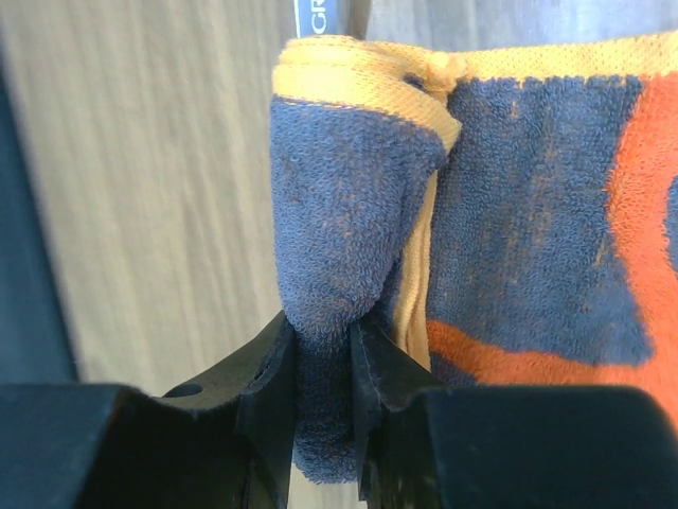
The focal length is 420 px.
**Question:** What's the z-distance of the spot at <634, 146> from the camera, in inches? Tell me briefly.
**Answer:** Seen from the camera, the spot at <634, 146> lies at a depth of 4.0 in.

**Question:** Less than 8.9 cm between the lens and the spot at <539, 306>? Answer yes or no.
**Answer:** no

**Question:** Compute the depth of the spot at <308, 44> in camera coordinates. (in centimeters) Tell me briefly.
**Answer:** From where the picture was taken, the spot at <308, 44> is about 10.3 cm away.

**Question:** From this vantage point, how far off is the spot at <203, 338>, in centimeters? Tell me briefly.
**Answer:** Measured from the camera, the spot at <203, 338> is 20.1 cm away.

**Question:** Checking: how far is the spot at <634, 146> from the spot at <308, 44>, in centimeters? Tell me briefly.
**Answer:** The estimated distance from the spot at <308, 44> to the spot at <634, 146> is 8.4 cm.

